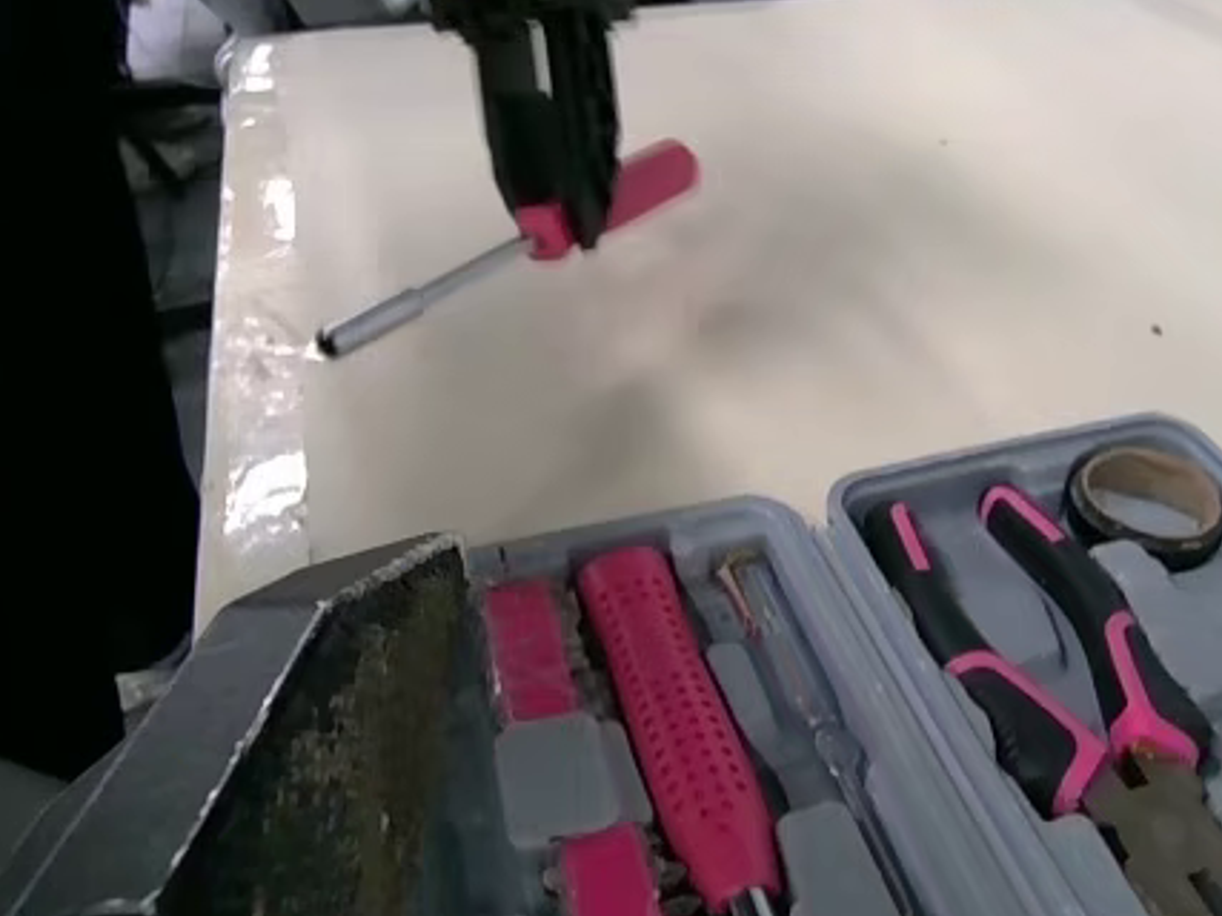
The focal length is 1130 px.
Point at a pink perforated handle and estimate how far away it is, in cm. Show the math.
Position in the image: (682, 737)
Edges: (634, 743), (726, 710)
Size in pixels = sqrt((726 - 634)^2 + (743 - 710)^2) = 98 px
Physical size: about 2.1 cm
Distance from the camera = focal length * physical size / size in pixels = 1130 * 2.1 / 98 = 24.2 cm
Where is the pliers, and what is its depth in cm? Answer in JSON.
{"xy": [1128, 774], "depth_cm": 24.3}
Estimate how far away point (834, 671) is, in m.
0.26
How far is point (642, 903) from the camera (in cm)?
21.2
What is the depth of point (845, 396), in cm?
37.0
